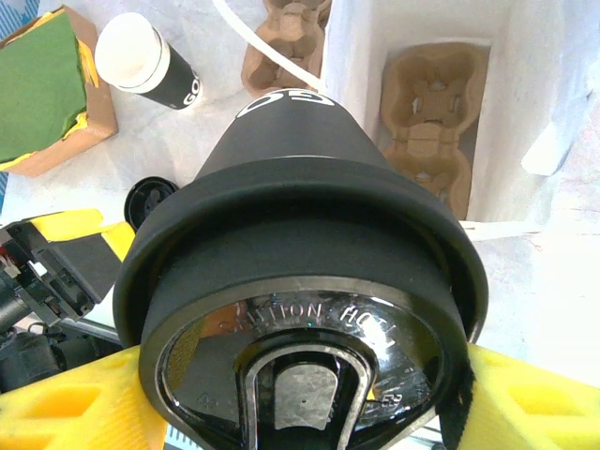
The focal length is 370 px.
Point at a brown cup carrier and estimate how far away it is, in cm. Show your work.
Location: (434, 84)
Endpoints: (383, 120), (463, 131)
Size in the image = √((463 − 383)² + (131 − 120)²) = 81 px
Actual size ≈ 8.7 cm
Depth = focal length × actual size ÷ size in the image = 370 × 8.7 ÷ 81 = 39.7 cm
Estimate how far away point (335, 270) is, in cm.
6.2
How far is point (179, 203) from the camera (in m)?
0.071
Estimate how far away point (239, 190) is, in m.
0.067
